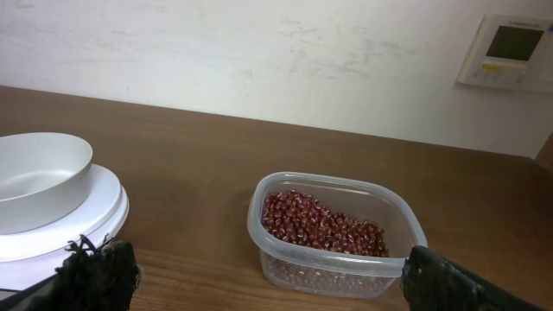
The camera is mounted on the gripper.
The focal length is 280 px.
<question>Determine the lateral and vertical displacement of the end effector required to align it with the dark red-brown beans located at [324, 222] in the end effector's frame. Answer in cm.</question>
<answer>Go 4.9 cm right and 10.4 cm down.</answer>
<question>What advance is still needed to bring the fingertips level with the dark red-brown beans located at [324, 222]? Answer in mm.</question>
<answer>153 mm ahead.</answer>
